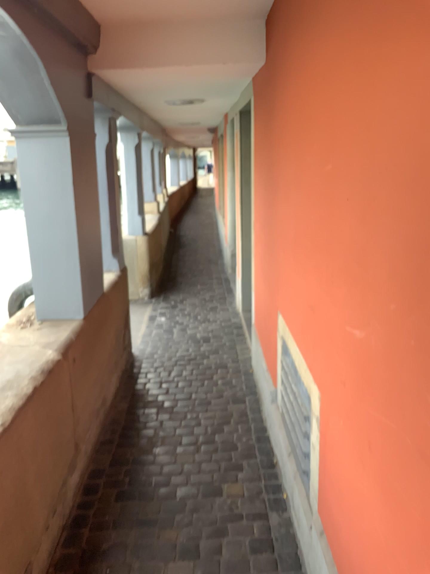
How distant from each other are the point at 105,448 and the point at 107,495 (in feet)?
1.36

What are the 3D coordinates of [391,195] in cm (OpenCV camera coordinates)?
(34, -16, 92)

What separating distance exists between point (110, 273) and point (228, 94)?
1742mm

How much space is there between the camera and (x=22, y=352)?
2.08 meters

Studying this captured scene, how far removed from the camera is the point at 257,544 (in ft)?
6.31

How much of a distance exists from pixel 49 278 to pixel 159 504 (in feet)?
4.06

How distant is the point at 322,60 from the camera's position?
1439 mm

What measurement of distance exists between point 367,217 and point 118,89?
103 inches

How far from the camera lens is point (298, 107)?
1.81 m

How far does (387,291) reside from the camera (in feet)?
3.13

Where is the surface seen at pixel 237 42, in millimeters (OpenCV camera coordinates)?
(127, -1296, 2619)

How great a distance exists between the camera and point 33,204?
2410 mm

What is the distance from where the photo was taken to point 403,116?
855mm

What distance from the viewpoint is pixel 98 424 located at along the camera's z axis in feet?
8.93

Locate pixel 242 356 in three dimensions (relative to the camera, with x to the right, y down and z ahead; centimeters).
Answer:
(22, 61, 385)

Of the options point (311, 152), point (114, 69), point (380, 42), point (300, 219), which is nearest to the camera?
point (380, 42)

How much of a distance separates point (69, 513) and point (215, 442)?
0.85 metres

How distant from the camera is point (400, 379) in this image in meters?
0.89

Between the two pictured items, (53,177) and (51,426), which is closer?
(51,426)

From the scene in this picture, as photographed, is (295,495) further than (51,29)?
Yes

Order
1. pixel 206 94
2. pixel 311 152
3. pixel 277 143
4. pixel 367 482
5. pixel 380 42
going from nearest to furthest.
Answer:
pixel 380 42 → pixel 367 482 → pixel 311 152 → pixel 277 143 → pixel 206 94

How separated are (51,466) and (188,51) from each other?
2164mm

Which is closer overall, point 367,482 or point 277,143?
point 367,482
